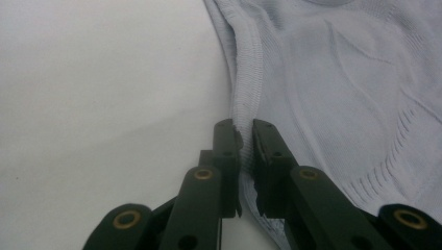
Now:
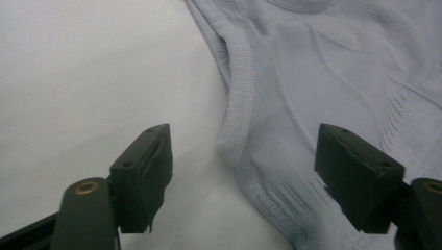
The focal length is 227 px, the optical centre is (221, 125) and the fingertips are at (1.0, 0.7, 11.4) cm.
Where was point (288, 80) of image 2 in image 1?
[299, 84]
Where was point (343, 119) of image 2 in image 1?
[355, 131]
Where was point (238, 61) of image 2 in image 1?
[246, 56]
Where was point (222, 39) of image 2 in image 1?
[231, 28]
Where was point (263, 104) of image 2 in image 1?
[269, 107]
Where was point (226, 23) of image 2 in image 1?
[238, 9]
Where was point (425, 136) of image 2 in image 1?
[428, 156]
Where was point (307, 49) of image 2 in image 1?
[323, 50]
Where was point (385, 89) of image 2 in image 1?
[397, 102]
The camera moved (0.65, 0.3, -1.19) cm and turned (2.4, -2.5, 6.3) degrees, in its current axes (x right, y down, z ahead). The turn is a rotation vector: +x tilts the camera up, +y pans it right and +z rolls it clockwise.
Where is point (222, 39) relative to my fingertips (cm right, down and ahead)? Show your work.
In image 1: (231, 28)
Lens distortion: small
Corrected for the turn = (231, 28) rotated by (-2.4, 2.5, -6.3) degrees = (231, 38)
Shift in x = 231 − 222 = 9 px, too small to triangulate
Depth by eye ≈ 17.5 cm
Right of the camera = (x − centre x) × depth ÷ focal length = (222 − 221) × 17.5 ÷ 227 = 0.1 cm
Down from the camera = (y − centre y) × depth ÷ focal length = (39 − 125) × 17.5 ÷ 227 = -6.6 cm
Offset = (right, down, depth) − fingertips = (0.1, -6.6, 17.5) − (1.0, 0.7, 11.4) = (-0.9, -7.3, 6.1) cm
Would closing now pinch that exact spot? no
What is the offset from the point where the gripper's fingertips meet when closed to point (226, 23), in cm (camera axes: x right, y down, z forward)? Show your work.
In image 1: (238, 9)
Lens distortion: small
Corrected for the turn = (238, 9) rotated by (-2.4, 2.5, -6.3) degrees = (235, 19)
Shift in x = 235 − 226 = 9 px, too small to triangulate
Depth by eye ≈ 17.6 cm
Right of the camera = (x − centre x) × depth ÷ focal length = (226 − 221) × 17.6 ÷ 227 = 0.4 cm
Down from the camera = (y − centre y) × depth ÷ focal length = (23 − 125) × 17.6 ÷ 227 = -7.9 cm
Offset = (right, down, depth) − fingertips = (0.4, -7.9, 17.6) − (1.0, 0.7, 11.4) = (-0.6, -8.6, 6.2) cm
Would closing now pinch that exact spot? no
